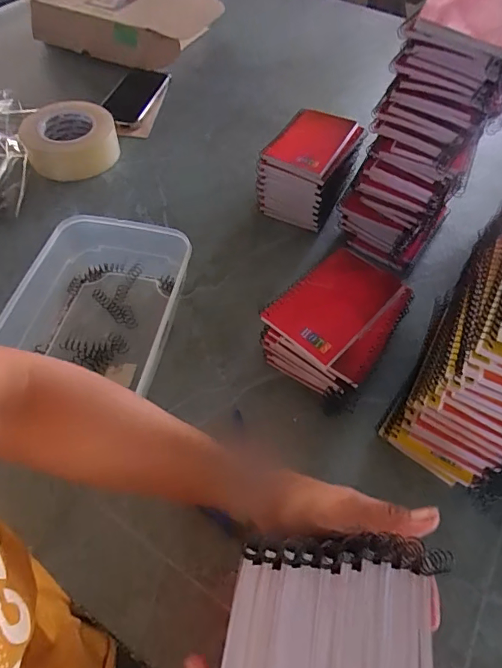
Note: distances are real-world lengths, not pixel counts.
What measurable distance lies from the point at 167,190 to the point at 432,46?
40.6 cm

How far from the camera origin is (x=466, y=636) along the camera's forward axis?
38.5 cm

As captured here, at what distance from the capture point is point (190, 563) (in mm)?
404

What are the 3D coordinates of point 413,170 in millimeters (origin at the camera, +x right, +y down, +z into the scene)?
(186, -188, 502)

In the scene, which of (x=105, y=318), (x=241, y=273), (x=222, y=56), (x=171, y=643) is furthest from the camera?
(x=222, y=56)

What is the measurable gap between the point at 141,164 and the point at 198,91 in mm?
266

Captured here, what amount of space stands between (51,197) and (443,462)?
2.084 ft

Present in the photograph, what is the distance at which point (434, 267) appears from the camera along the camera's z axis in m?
0.595

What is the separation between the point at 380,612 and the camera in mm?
277

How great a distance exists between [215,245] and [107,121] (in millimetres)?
279

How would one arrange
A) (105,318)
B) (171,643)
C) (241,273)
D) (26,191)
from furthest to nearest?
(26,191) > (241,273) > (105,318) > (171,643)

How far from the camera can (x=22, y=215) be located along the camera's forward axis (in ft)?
2.159

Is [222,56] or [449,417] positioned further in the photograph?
[222,56]

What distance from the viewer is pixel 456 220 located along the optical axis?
0.654 m

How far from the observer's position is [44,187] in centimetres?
68.5

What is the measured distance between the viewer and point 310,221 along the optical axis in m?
0.621

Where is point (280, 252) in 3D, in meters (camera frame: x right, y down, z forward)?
(0.040, -0.113, 0.602)

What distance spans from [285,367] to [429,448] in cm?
16.1

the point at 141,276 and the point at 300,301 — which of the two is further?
the point at 141,276

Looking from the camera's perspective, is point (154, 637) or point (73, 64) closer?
point (154, 637)

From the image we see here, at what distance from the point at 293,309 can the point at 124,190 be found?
0.366 meters

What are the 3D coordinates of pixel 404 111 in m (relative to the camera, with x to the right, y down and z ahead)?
(0.164, -0.239, 0.464)

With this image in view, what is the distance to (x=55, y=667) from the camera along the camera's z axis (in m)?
0.331
